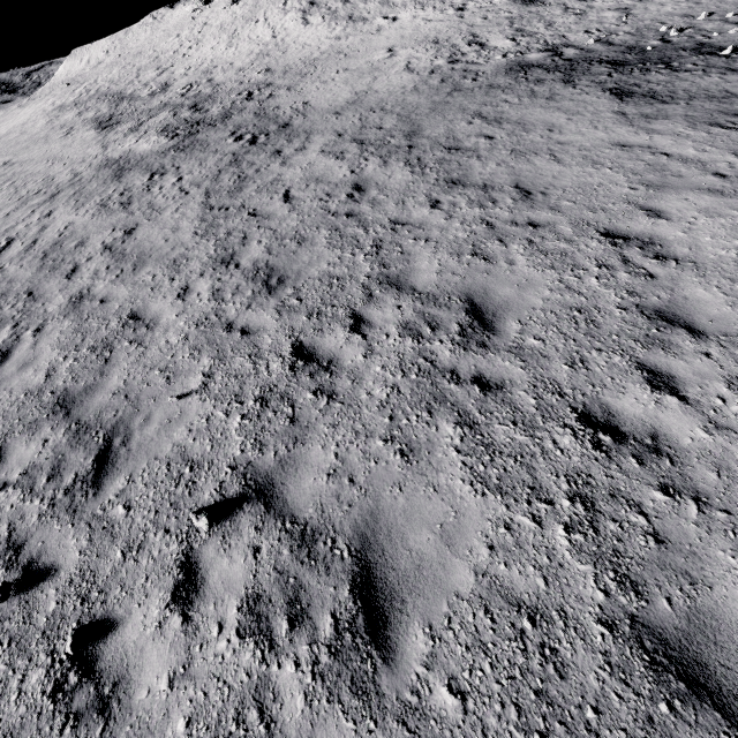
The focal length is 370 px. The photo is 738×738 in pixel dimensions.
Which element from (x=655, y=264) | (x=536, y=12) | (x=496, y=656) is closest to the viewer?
(x=496, y=656)

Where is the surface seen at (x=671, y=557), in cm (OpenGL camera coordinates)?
(268, -167, -327)

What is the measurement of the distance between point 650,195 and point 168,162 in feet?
51.9

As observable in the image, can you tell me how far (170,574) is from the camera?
12.9ft

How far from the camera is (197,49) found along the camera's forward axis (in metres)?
32.3

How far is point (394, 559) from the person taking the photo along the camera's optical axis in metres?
3.63

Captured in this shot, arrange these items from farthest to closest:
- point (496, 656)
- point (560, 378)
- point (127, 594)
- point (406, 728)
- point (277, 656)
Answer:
point (560, 378)
point (127, 594)
point (277, 656)
point (496, 656)
point (406, 728)

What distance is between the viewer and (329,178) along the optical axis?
1049 centimetres

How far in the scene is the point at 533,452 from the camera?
4125 mm

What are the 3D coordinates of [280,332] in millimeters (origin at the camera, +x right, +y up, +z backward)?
(-1504, 619, -6293)

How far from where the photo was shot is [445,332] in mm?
5613

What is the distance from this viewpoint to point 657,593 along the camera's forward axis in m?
3.12

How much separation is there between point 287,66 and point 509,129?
64.8ft

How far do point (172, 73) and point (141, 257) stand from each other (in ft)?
98.7

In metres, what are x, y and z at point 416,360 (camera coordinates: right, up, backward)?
(0.69, 0.13, -5.34)

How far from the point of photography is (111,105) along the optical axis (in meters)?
26.7

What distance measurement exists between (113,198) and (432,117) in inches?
445

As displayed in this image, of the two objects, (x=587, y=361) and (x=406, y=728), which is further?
(x=587, y=361)

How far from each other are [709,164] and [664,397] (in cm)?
660

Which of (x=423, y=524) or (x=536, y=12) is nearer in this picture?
(x=423, y=524)

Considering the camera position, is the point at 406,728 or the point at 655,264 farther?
the point at 655,264

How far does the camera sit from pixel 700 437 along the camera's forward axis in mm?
3922

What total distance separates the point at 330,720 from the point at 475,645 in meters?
1.30
